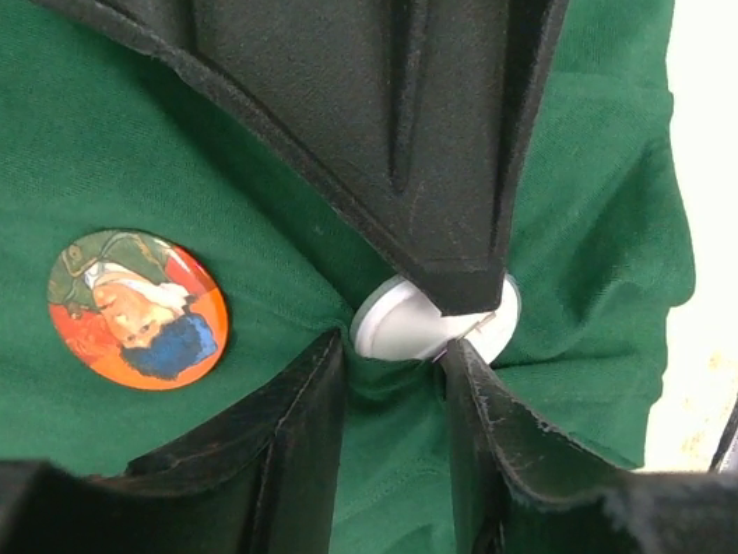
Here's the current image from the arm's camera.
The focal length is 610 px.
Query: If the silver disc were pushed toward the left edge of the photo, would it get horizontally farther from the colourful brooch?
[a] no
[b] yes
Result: a
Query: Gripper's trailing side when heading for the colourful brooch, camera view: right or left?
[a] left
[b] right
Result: b
